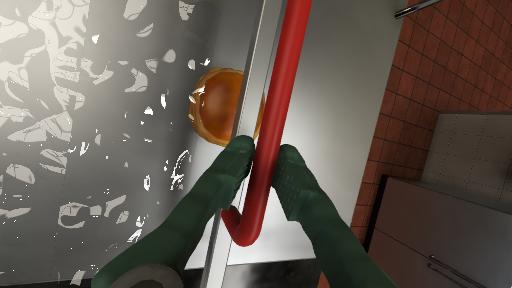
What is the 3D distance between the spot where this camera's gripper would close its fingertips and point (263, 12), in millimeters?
107

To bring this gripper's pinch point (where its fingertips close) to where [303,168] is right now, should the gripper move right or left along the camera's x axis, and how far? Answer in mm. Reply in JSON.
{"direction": "right", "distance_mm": 23}

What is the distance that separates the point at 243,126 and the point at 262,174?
0.05m

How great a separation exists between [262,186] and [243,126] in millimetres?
56

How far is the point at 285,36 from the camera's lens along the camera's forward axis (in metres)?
0.11

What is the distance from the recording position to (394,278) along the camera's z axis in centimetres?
154.1

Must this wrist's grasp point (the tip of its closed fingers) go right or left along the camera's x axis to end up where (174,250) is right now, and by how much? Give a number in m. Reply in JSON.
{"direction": "left", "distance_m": 0.028}

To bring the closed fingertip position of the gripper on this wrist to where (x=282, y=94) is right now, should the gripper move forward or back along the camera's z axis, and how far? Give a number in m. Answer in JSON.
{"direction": "back", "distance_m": 0.021}

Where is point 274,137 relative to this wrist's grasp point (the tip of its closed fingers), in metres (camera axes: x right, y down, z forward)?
(0.007, -0.014, -0.019)

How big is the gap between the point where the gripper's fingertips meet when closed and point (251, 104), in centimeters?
4.6

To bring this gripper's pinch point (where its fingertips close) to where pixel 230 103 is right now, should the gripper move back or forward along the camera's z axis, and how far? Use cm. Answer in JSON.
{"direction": "forward", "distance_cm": 5.6}

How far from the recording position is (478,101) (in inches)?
90.19

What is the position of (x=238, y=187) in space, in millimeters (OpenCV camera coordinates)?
(-9, 23, 111)

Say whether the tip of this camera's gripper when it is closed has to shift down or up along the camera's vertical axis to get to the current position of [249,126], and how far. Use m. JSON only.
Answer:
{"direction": "up", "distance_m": 0.024}

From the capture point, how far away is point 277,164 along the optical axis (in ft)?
0.41

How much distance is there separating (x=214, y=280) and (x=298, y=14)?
19.9 centimetres

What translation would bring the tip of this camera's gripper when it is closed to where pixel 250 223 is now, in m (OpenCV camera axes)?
(-0.007, 0.037, -0.016)

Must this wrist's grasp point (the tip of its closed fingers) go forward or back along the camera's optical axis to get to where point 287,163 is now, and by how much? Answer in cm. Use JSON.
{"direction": "back", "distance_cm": 1.9}

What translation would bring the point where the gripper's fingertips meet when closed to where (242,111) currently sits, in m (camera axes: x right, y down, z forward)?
(-0.014, -0.035, 0.020)

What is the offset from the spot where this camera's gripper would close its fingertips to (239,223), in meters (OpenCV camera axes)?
(-0.015, 0.043, 0.002)
